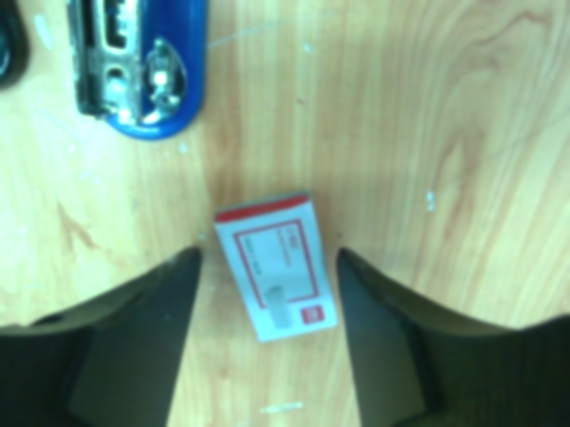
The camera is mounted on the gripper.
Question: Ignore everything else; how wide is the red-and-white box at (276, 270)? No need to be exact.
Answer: Roughly 4 cm.

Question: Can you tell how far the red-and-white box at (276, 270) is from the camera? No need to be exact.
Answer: Roughly 15 cm.

